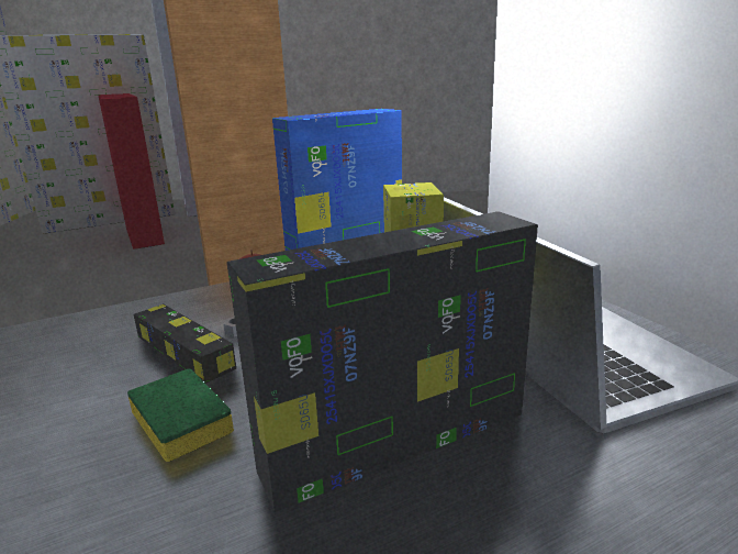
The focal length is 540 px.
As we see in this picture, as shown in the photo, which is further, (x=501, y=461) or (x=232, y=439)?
(x=232, y=439)

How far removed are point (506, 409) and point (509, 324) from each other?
103 millimetres

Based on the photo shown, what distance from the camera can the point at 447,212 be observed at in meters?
0.703

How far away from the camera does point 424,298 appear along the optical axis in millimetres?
472

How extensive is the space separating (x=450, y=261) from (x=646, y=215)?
0.553 m

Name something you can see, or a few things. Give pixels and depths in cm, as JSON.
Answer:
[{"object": "box", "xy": [336, 173], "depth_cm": 86.6}, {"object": "sponge", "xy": [180, 413], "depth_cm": 56.5}, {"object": "laptop", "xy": [577, 347], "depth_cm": 53.3}]

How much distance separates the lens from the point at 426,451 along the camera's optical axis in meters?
0.536

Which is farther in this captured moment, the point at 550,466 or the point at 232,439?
the point at 232,439

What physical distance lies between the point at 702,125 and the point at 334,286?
25.28 inches

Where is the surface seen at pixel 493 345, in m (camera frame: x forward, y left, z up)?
(0.531, -0.124, -0.068)

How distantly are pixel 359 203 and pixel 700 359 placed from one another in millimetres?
543

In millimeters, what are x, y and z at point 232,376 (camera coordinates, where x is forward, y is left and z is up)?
(683, 174, -126)

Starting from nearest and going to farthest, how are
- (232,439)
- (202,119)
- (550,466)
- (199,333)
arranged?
1. (550,466)
2. (232,439)
3. (199,333)
4. (202,119)

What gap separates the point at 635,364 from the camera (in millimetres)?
650

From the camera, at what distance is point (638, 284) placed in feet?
2.968

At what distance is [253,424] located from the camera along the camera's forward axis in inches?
18.99

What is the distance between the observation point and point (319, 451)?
0.473 meters

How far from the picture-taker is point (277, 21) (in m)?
1.996
